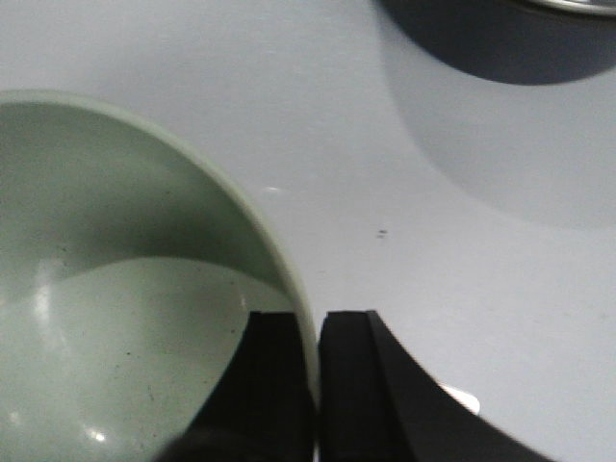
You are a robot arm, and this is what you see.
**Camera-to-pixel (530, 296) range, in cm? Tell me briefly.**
Roughly 22 cm.

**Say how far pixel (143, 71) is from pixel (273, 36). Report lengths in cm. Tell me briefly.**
Around 7 cm.

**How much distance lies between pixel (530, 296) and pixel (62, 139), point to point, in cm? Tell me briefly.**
About 20 cm apart.

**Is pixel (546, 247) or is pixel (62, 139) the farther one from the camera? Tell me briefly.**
pixel (546, 247)

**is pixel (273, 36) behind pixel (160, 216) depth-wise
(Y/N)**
Y

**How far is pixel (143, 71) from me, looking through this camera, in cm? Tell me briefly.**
Approximately 24 cm.

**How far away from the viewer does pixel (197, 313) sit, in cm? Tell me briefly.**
Its depth is about 16 cm.

